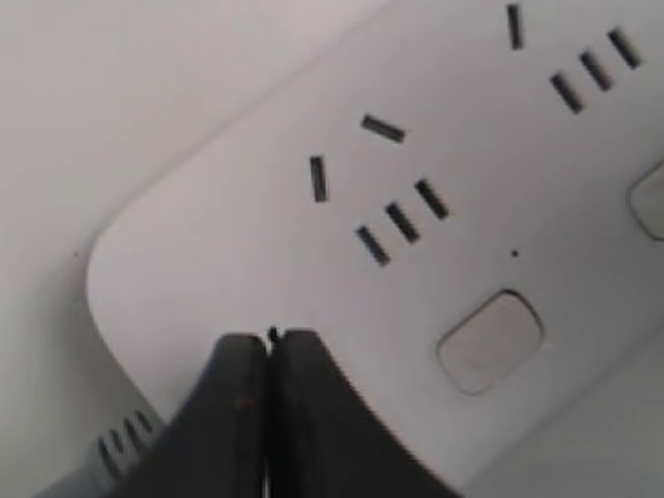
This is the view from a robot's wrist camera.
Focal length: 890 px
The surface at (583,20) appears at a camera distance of 16 centimeters.
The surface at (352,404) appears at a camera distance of 10 centimeters.
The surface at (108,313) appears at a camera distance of 14 centimeters.
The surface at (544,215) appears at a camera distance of 16 centimeters.
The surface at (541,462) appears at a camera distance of 18 centimeters.
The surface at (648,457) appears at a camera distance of 19 centimeters.
